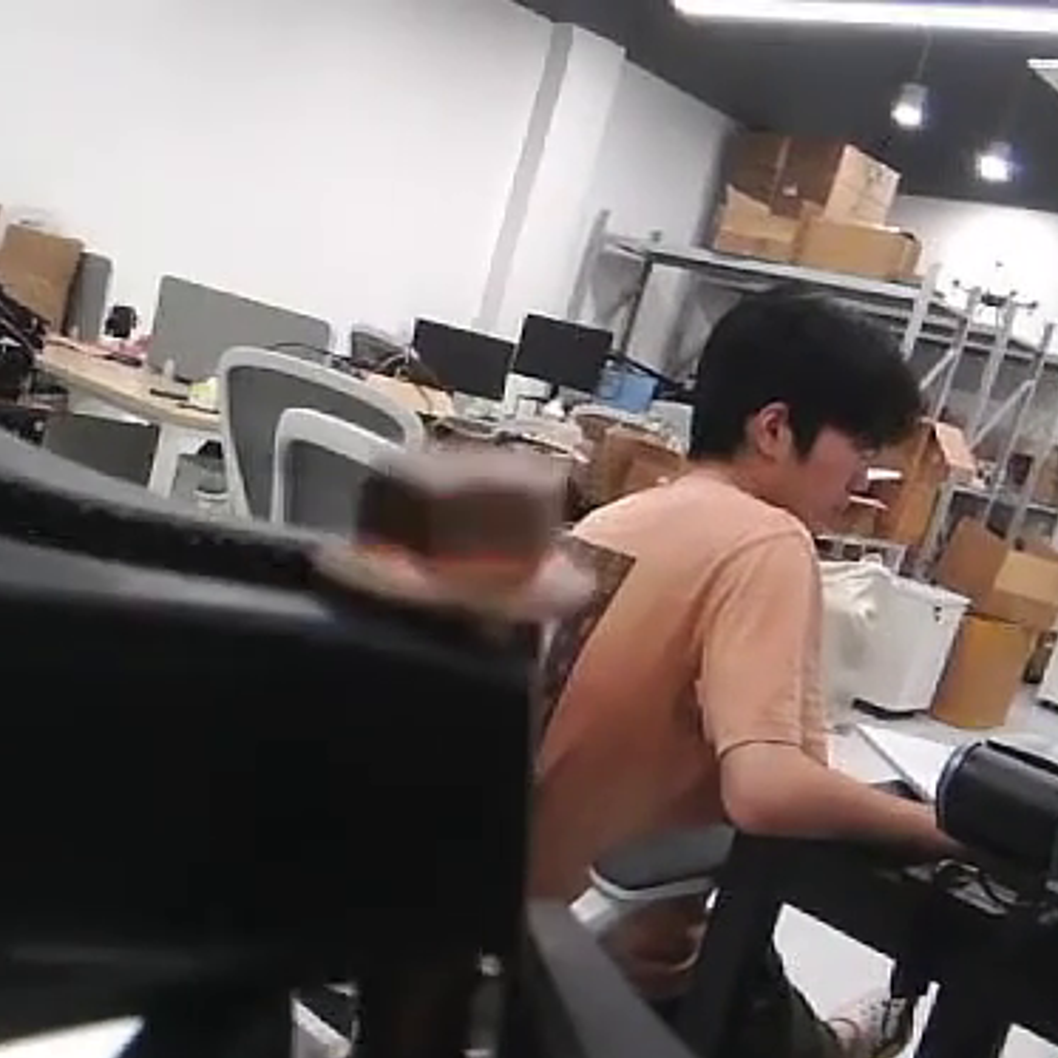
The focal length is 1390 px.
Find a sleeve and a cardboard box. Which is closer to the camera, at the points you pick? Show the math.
Sleeve: pixel (761, 611), depth ~ 139.7 cm
Cardboard box: pixel (784, 171), depth ~ 650.5 cm
Comparison: 139.7 < 650.5
Closer: sleeve
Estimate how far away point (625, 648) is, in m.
1.503
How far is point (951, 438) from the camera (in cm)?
561.5
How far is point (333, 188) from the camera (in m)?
5.534
